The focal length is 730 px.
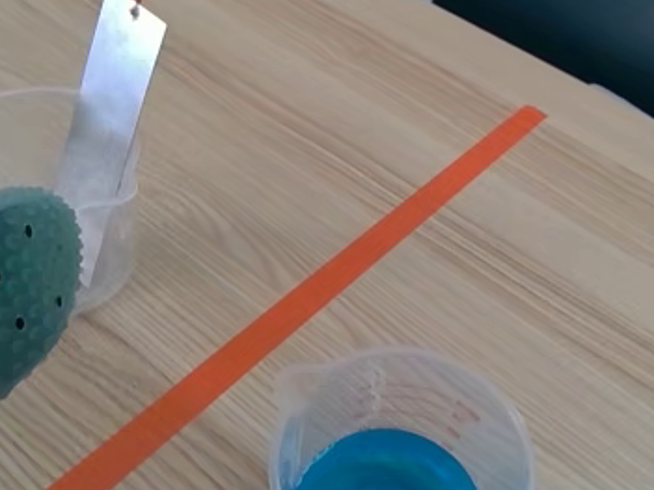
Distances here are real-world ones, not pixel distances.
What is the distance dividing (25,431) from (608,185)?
0.380 metres

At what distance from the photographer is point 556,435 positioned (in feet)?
1.188

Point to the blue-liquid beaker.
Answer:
(291, 477)

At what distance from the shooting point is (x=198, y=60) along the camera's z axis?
1.812 ft

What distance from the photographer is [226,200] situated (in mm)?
459

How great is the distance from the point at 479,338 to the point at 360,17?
0.331m

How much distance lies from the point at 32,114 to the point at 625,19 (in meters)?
0.475

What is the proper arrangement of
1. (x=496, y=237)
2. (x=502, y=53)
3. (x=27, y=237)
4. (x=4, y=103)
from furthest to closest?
(x=502, y=53) → (x=496, y=237) → (x=4, y=103) → (x=27, y=237)

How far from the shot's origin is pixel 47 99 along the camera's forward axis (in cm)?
38.6

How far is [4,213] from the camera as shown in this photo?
0.100 m

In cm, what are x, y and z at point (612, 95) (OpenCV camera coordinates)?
(25.2, -13.2, 61.3)

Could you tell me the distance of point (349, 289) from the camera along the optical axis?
41.7 cm

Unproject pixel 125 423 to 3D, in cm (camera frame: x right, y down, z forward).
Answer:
(-9.0, 8.2, 35.6)

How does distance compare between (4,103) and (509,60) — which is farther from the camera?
(509,60)

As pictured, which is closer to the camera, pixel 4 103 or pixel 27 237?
pixel 27 237

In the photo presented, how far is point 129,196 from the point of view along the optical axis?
0.351 meters

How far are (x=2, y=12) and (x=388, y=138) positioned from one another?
0.306 m

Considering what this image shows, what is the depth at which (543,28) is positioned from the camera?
25.29 inches
